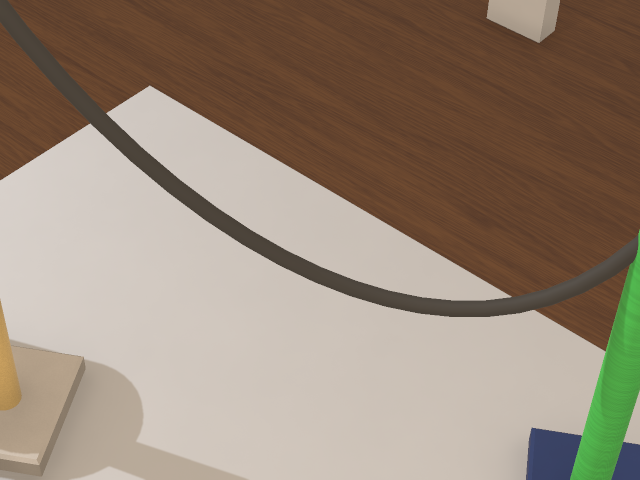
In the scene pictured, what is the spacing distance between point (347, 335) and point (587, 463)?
186mm

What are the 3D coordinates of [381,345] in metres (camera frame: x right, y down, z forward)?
(0.038, 0.065, 0.784)

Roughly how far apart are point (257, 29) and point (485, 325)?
1.484 metres

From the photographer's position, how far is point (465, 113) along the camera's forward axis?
2.052 meters

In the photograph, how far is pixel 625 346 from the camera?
0.595 meters

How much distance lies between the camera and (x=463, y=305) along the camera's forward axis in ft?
1.991

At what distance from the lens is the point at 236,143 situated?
0.918 meters

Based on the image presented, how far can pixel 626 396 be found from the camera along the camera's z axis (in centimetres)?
61.8

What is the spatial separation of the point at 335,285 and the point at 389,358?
17.8cm

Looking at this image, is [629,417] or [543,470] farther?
[543,470]

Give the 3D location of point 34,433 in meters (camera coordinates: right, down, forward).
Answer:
(-0.160, 0.109, 0.711)

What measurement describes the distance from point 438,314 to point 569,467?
0.153 meters

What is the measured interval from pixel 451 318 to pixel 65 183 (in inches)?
11.31

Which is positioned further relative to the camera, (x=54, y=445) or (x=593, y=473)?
(x=54, y=445)

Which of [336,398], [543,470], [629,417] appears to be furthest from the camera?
[336,398]

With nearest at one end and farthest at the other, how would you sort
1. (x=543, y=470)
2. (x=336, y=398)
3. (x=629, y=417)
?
(x=629, y=417) → (x=543, y=470) → (x=336, y=398)

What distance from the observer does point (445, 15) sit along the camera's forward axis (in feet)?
7.379

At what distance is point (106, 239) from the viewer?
0.844 m

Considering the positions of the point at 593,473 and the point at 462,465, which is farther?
the point at 462,465

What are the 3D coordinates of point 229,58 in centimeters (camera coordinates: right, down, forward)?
(-15.3, -30.7, 214.3)

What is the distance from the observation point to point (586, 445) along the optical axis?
2.151ft

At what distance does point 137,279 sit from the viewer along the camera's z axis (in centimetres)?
81.9

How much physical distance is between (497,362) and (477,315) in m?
0.178
